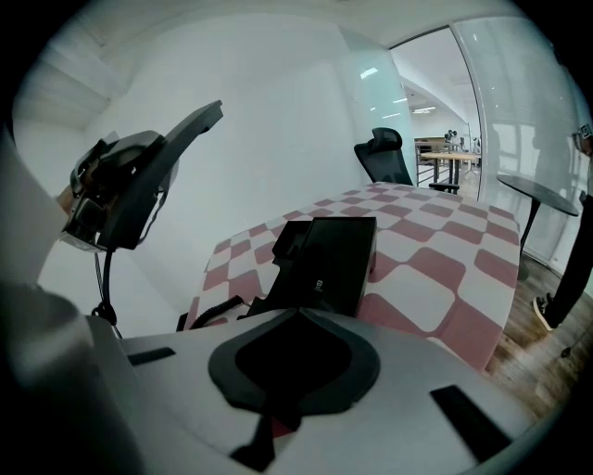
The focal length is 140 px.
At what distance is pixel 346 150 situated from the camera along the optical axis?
1.107 m

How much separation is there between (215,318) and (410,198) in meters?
0.586

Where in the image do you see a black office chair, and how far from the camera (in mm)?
[382, 153], 866 mm

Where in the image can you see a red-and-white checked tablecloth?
[435,260]

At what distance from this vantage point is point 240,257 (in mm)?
348

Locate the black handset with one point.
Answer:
(176,139)

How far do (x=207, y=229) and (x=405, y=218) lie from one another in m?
1.117

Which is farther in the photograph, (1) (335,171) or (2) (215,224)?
(1) (335,171)

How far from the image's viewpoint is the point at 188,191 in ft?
2.561

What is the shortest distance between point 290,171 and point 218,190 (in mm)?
543

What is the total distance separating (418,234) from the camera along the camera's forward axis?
226 mm

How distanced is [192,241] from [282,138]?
39.65 inches

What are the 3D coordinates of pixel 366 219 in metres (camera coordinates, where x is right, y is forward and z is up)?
(0.066, 0.127, 0.017)

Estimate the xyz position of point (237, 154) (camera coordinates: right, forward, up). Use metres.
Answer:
(-0.407, 0.822, 0.559)

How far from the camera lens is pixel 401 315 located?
12.4 centimetres

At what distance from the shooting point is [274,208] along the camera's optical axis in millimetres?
1062

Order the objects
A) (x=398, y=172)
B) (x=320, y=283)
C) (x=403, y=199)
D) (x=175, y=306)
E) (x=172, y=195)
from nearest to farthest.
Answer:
(x=320, y=283) → (x=403, y=199) → (x=172, y=195) → (x=398, y=172) → (x=175, y=306)

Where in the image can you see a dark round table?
(546, 190)

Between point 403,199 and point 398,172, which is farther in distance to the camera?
point 398,172

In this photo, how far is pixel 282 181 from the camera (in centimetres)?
100.8

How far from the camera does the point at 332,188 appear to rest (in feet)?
3.910
